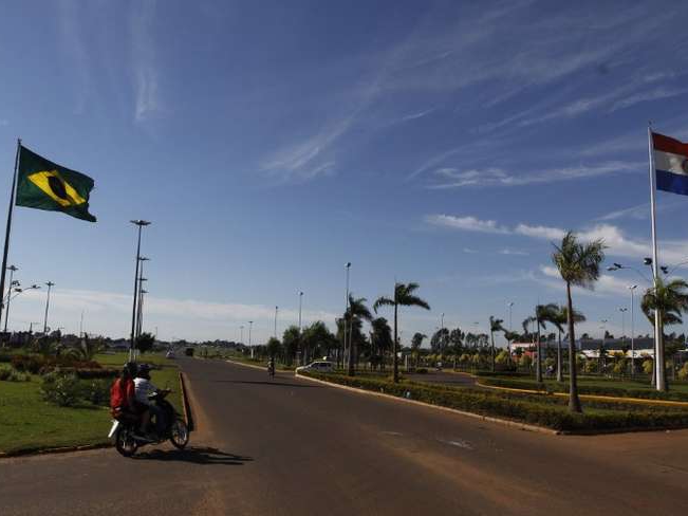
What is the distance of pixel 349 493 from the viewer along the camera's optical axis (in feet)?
28.0

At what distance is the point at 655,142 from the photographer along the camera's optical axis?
3261cm

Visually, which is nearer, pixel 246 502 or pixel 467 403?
pixel 246 502

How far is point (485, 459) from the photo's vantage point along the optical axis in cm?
1186

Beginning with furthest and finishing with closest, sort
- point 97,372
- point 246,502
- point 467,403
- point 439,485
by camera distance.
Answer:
1. point 97,372
2. point 467,403
3. point 439,485
4. point 246,502

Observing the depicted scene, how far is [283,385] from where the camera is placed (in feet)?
117

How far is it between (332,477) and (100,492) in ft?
11.3

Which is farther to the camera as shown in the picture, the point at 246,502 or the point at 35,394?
the point at 35,394

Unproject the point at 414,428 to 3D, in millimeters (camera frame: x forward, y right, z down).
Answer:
(16725, 1970, 4751)

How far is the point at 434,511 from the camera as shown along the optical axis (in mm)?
7650

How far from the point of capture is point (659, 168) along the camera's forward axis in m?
32.6

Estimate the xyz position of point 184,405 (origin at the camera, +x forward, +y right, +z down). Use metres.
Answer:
(19.82, -5.25, 4.86)

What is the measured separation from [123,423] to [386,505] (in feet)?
17.9

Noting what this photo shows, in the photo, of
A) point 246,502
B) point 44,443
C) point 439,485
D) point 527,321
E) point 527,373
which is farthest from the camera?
point 527,373

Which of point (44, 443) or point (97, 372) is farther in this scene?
point (97, 372)

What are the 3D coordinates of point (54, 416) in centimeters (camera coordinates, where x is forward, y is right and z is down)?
(1487, -714, 390)

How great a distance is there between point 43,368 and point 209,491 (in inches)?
853

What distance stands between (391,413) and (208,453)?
10.7 metres

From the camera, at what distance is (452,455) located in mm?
12255

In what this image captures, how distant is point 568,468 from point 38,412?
12452mm

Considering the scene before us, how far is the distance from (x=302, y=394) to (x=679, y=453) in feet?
58.3

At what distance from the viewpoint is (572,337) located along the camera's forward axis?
72.9ft

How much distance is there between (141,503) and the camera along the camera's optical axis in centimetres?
759
